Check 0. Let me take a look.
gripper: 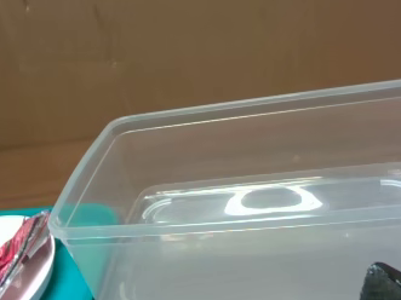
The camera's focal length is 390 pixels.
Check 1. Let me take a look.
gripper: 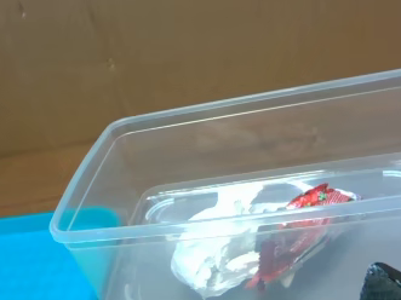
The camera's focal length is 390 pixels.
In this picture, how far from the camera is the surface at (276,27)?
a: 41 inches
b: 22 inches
b: 22 inches
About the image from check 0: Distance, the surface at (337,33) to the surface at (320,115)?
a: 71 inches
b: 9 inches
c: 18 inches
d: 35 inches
b: 9 inches
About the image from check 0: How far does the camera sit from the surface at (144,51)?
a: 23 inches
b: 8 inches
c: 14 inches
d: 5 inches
a: 23 inches
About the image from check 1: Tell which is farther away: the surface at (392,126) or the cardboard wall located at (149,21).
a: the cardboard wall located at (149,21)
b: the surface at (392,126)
a: the cardboard wall located at (149,21)
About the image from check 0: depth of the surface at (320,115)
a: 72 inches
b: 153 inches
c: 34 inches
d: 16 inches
d: 16 inches
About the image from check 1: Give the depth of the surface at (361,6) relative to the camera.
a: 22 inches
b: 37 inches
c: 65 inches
a: 22 inches
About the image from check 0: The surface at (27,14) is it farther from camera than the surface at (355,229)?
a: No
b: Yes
b: Yes
